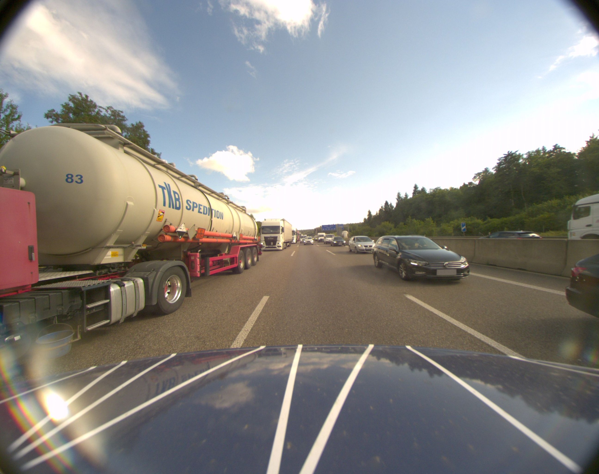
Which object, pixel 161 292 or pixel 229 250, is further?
pixel 229 250

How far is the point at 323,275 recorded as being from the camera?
8943 mm

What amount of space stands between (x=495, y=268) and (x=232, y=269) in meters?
11.0

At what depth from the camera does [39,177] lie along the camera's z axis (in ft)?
9.89

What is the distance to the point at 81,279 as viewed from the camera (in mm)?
3672

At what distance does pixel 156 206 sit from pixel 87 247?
1.34 m

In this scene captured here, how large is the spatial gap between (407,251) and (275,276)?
5884 mm

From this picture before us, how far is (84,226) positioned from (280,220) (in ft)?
74.8

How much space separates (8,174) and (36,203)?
56 centimetres

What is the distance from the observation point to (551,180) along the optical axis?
196 feet

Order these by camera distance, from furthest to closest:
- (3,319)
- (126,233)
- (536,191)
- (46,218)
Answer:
(536,191)
(126,233)
(46,218)
(3,319)

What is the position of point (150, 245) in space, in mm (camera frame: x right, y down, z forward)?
(-3262, 131, 4557)

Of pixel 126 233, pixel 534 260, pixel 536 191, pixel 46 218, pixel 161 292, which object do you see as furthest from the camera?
pixel 536 191

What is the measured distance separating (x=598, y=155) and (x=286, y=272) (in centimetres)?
8338

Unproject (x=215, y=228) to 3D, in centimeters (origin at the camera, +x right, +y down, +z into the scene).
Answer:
(-290, -39, 719)

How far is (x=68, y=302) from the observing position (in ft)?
8.76

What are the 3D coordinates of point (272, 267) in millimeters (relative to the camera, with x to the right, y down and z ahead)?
(-1581, 1594, 11932)

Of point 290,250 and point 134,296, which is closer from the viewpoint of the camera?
point 134,296

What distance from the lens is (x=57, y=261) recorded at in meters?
3.27

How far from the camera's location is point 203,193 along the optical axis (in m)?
7.66

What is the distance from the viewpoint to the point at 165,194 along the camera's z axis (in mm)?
4707

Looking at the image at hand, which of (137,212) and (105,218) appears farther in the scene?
(137,212)

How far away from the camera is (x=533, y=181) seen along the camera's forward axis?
70.4m
